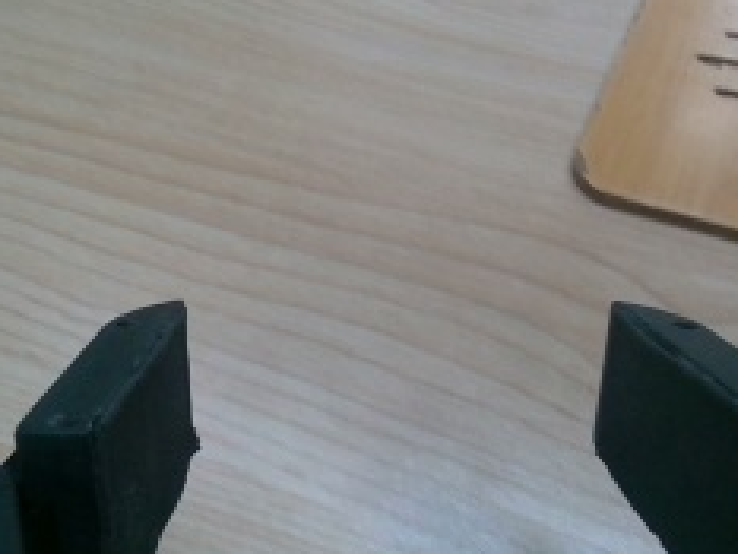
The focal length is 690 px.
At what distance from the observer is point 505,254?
17.7 centimetres

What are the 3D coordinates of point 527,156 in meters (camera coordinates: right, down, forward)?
(0.044, -0.034, 0.199)

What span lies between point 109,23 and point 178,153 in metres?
0.09

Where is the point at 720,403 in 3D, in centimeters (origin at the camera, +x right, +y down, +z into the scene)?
(3.8, 1.4, 7.5)

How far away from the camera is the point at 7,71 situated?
24.3cm

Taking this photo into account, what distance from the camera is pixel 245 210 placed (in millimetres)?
192

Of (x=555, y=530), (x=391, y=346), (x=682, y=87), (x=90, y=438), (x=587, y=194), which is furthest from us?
(x=682, y=87)

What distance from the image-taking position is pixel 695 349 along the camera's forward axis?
0.08m

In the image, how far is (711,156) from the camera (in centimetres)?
19.1

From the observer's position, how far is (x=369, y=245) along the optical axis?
18.1 cm

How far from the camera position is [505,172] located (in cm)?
19.5

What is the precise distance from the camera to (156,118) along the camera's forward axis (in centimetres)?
22.0

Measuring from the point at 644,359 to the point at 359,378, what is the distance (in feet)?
0.26

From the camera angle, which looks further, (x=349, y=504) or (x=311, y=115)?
(x=311, y=115)

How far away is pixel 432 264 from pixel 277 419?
56 millimetres

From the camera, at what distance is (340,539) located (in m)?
0.13

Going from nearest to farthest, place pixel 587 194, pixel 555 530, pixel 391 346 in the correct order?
pixel 555 530
pixel 391 346
pixel 587 194

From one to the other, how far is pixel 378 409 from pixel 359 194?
0.07 m

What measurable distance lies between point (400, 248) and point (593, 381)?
58 millimetres

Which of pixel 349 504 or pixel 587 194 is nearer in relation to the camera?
pixel 349 504

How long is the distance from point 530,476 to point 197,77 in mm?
169

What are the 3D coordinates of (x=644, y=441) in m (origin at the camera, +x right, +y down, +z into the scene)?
(0.035, 0.021, 0.088)

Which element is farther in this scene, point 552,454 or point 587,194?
point 587,194
